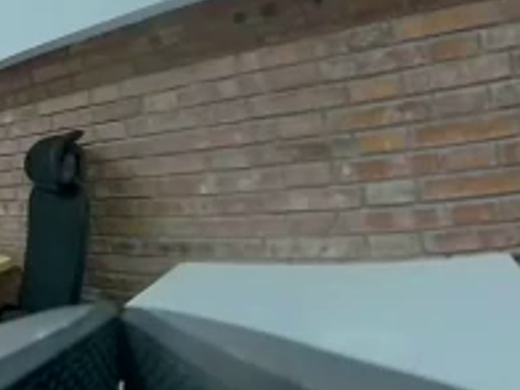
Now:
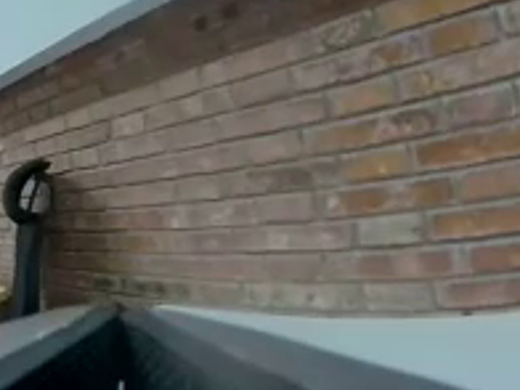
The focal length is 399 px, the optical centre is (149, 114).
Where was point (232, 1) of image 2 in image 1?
[271, 2]
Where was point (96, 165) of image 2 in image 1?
[123, 138]
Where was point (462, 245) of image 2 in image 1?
[446, 204]
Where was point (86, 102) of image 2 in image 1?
[114, 79]
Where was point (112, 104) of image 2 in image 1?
[144, 82]
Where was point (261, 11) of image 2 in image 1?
[295, 13]
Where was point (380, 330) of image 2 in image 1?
[384, 271]
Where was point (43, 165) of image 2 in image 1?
[75, 138]
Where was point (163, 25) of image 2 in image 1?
[202, 15]
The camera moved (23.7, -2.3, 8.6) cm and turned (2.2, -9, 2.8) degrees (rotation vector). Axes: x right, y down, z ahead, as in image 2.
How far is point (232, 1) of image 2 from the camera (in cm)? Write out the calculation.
In image 1: (271, 2)
Lens distortion: small
With the camera's turn undone = (271, 2) rotated by (-2.2, 9, -2.8) degrees = (336, 4)
Shift in x = 336 - 232 = 104 px
Pixels from centre = 336 - 149 = 187 px
Depth = (focal length * move right - pixels from centre * move ahead) / shift = (399 * 23.7 - 187 * 8.6) / 104 = (9456.3 - 1608.2) / 104 = 7848.1 / 104 = 75.5 cm
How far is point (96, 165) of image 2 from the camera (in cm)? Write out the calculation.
In image 1: (123, 138)
Lens distortion: small
With the camera's turn undone = (123, 138) rotated by (-2.2, 9, -2.8) degrees = (187, 153)
Shift in x = 187 - 96 = 91 px
Pixels from centre = 187 - 149 = 38 px
Depth = (focal length * move right - pixels from centre * move ahead) / shift = (399 * 23.7 - 38 * 8.6) / 91 = (9456.3 - 326.8) / 91 = 9129.5 / 91 = 100.3 cm
